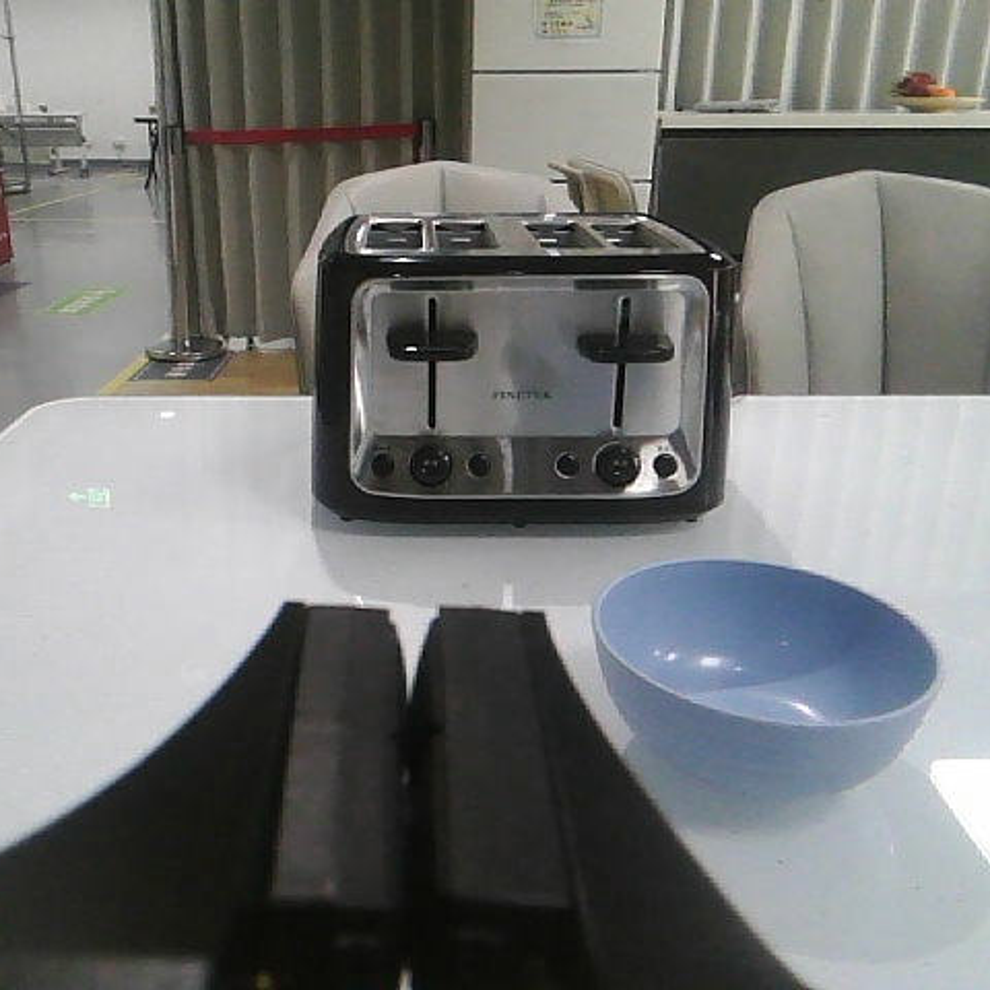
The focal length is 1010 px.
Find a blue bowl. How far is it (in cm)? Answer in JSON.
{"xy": [768, 679], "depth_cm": 46.3}
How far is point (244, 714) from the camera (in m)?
0.089
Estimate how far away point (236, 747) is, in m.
0.083
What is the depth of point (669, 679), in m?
0.463
